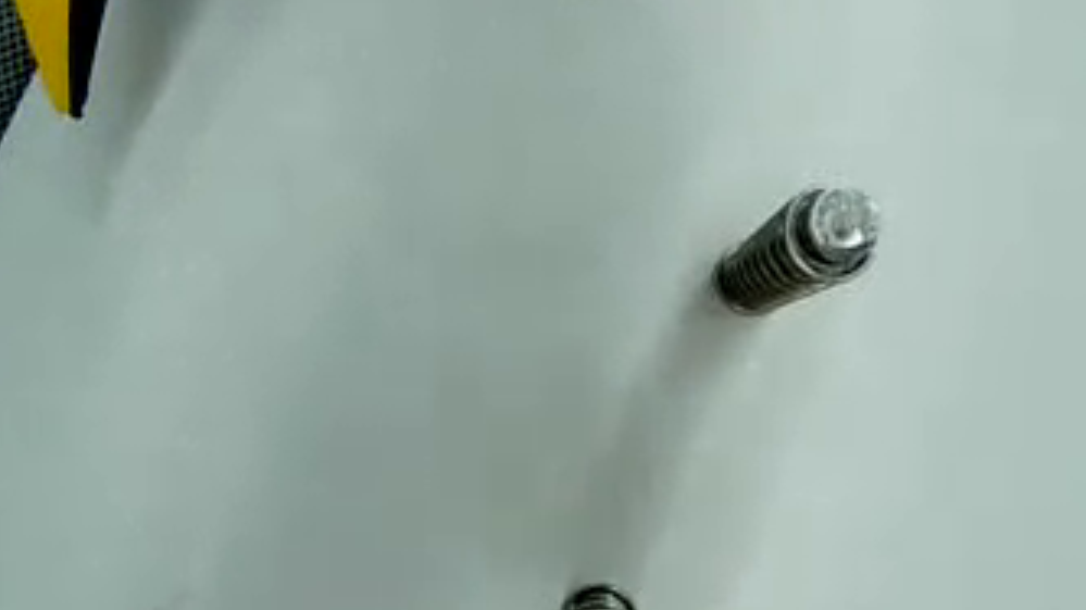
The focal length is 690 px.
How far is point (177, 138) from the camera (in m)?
0.152
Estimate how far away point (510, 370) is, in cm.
15.1
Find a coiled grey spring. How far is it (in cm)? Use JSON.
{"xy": [820, 236], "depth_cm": 9.7}
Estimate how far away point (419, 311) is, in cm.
15.1
